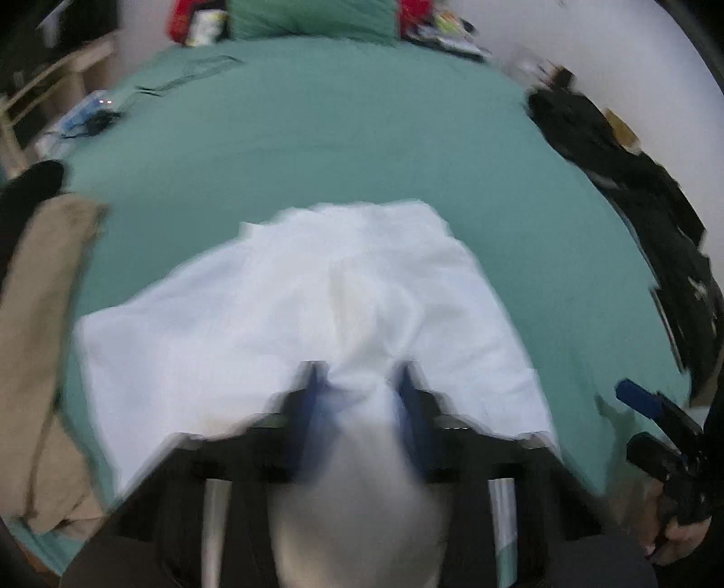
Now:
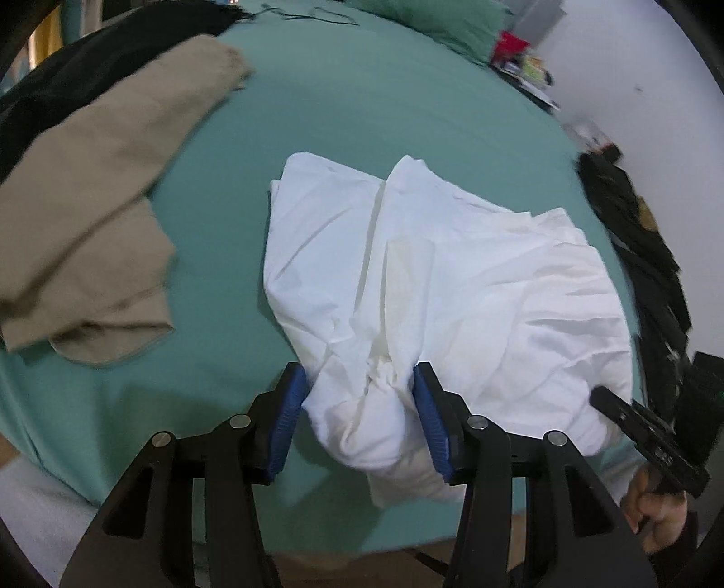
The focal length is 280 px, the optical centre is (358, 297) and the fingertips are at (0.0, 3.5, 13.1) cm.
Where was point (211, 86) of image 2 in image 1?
[59, 268]
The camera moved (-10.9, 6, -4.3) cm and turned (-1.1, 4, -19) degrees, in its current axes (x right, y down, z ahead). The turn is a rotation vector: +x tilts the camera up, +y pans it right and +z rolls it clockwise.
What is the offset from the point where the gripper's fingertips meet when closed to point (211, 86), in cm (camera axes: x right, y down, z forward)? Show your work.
Same point in image 1: (59, 268)
Lens distortion: too large to triangulate
Depth by eye ≈ 14.5 cm
Right of the camera ≈ -11.3 cm
Down from the camera ≈ -16.2 cm
From the fingertips = (right, down, depth) - fingertips = (-11.3, -16.2, 14.5) - (0.0, 3.5, 13.1) = (-11.3, -19.7, 1.4) cm
Would closing now pinch that exact spot? no
